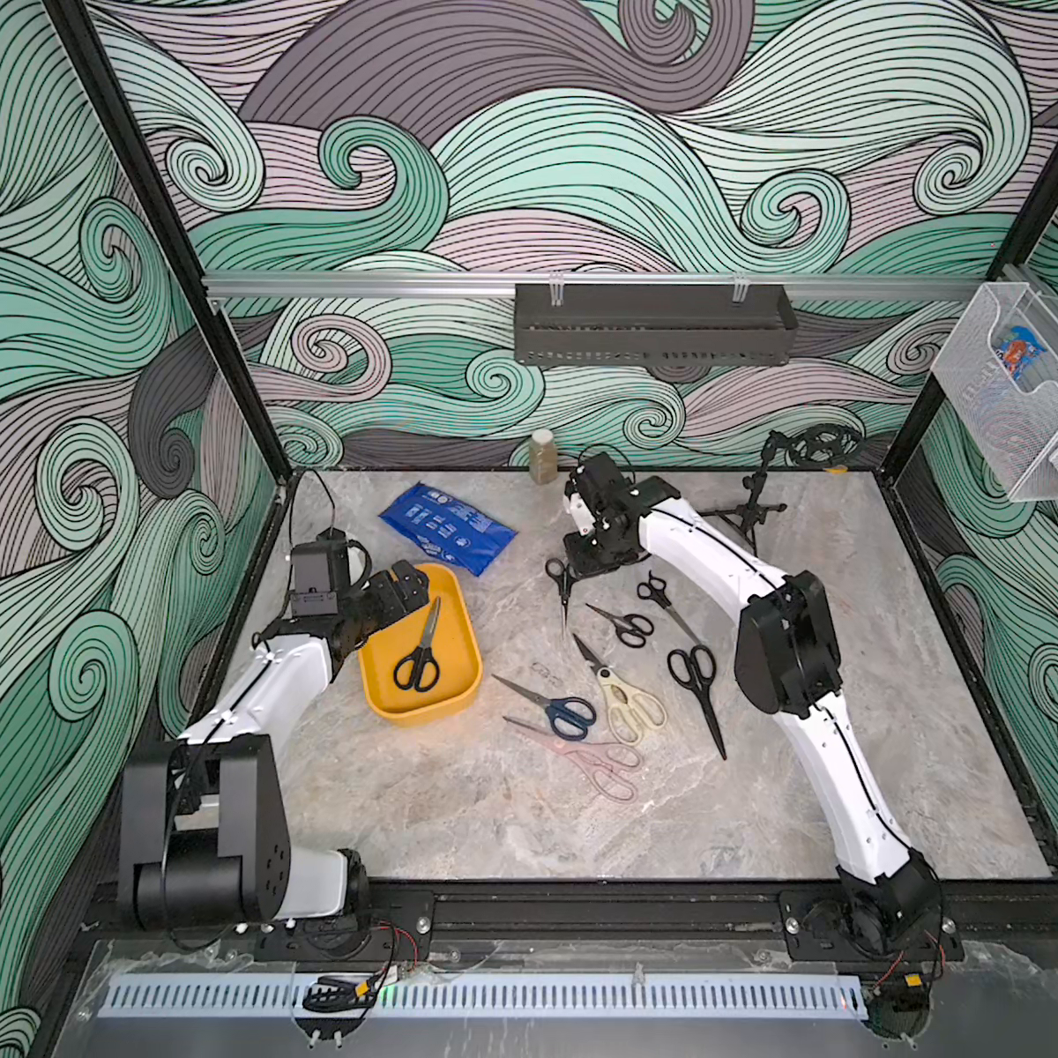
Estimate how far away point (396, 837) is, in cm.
81.9
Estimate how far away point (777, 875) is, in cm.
78.7
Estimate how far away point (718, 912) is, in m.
0.77
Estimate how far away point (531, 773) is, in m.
0.87
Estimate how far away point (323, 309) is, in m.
1.03
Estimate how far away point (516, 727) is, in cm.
90.7
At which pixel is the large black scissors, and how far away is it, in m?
(694, 669), 0.968 m
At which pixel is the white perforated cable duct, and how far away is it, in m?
(126, 995), 0.706 m
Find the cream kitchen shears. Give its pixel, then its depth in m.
(629, 708), 0.920 m
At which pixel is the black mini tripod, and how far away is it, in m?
(822, 447), 0.932 m
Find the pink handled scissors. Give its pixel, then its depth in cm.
(608, 764), 87.1 cm
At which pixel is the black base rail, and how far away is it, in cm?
(1016, 922), 75.9 cm
